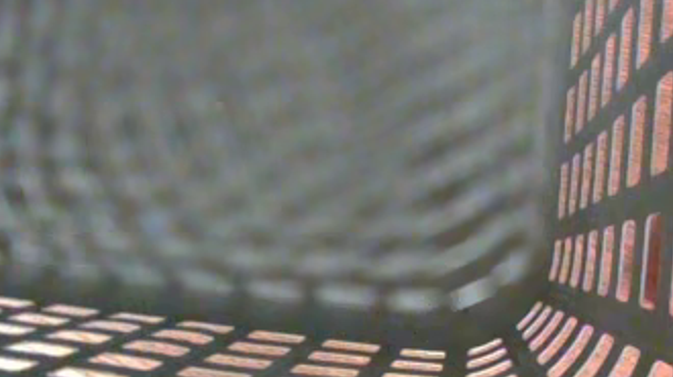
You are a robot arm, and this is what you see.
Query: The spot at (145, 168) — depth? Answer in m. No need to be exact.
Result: about 0.37 m
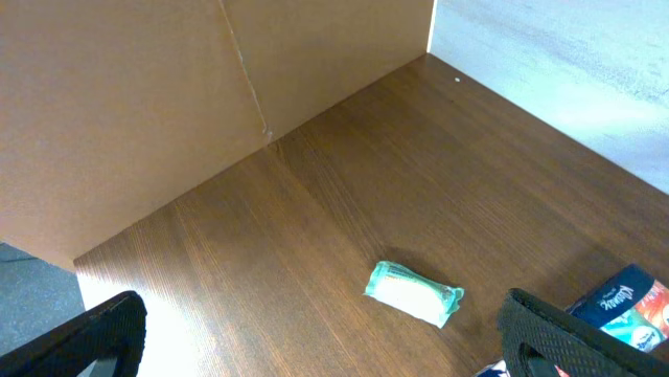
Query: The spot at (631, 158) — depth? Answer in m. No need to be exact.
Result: about 0.53 m
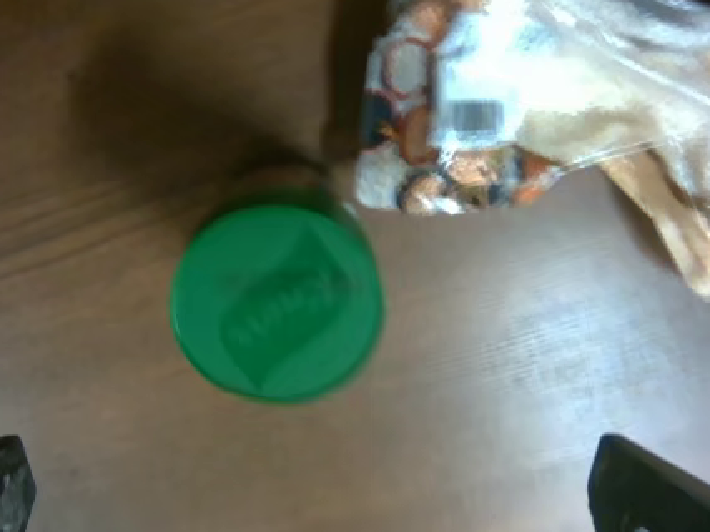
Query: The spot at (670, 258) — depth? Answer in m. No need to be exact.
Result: about 0.26 m
